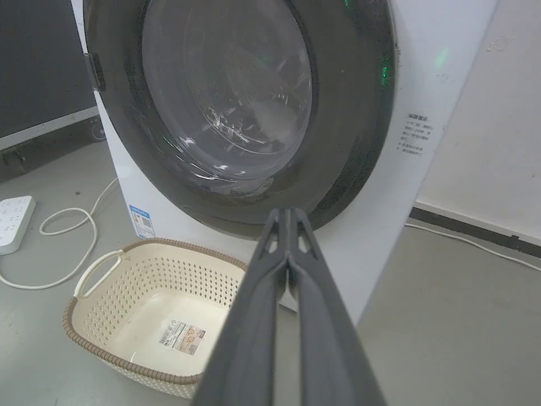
Which is further off, the spot at pixel (109,204) or the door at (350,112)?
The spot at pixel (109,204) is the farther one.
whats closer to the camera the spot at pixel (523,35) or the spot at pixel (35,362)
The spot at pixel (35,362) is closer to the camera.
Say the depth of the spot at pixel (77,315).
Depth: 49.4cm.
Q: distance between the spot at pixel (109,204) and the door at (350,112)?
Just about 91.6cm.
